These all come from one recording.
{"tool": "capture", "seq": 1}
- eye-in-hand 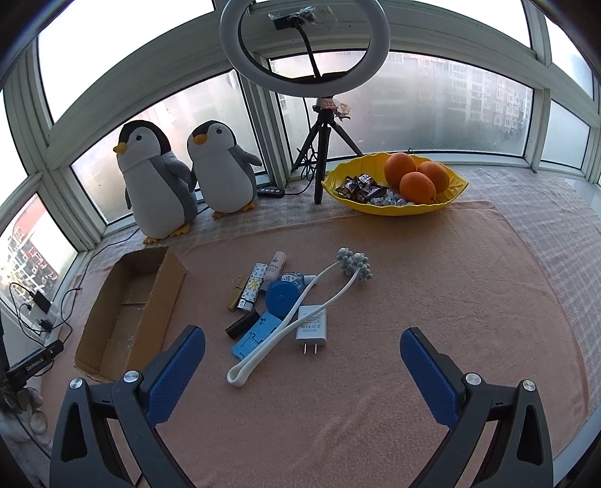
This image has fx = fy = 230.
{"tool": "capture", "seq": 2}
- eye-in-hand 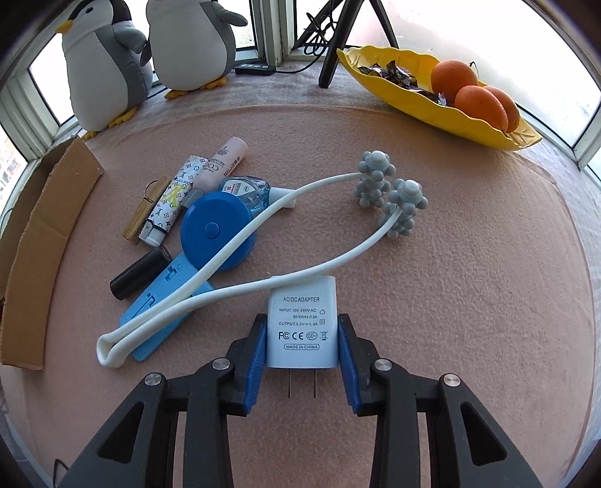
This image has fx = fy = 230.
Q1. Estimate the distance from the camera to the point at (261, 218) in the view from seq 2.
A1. 13 cm

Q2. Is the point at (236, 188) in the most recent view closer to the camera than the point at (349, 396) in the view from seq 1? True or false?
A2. true

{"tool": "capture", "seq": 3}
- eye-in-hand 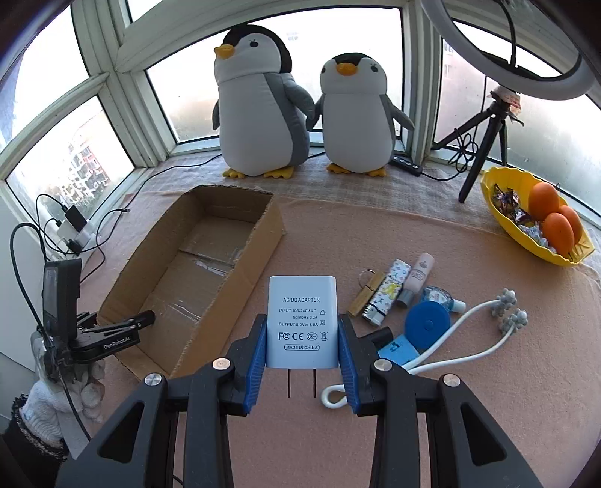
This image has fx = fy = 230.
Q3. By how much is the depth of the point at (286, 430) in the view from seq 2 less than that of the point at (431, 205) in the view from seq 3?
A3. 21 cm

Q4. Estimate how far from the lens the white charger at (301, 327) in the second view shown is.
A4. 11 cm

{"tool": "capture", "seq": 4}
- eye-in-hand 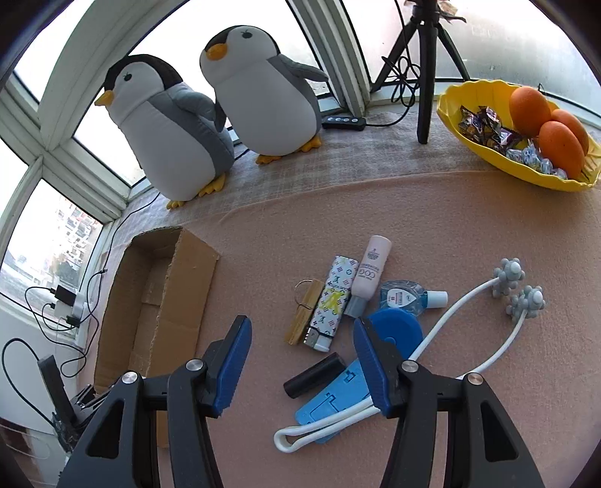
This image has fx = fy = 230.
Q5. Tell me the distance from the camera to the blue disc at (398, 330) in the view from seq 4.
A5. 15 cm

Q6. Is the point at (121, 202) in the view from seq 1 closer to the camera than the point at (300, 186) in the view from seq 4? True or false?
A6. false

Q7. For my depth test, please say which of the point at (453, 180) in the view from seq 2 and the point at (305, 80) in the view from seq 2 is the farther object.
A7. the point at (305, 80) in the view from seq 2

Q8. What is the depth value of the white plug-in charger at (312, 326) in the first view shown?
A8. 27 cm

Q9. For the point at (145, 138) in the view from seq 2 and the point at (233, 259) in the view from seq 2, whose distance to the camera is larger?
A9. the point at (145, 138) in the view from seq 2

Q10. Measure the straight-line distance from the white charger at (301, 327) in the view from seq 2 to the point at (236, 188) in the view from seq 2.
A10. 10 cm

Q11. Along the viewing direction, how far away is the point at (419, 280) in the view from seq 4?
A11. 18 cm

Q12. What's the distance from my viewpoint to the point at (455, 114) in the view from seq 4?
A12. 20 cm

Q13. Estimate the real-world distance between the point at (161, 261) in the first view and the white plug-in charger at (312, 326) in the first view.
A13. 32 cm

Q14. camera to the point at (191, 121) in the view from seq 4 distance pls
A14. 27 cm

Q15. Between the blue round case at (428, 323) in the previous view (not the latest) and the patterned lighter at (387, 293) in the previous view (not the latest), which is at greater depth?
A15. the patterned lighter

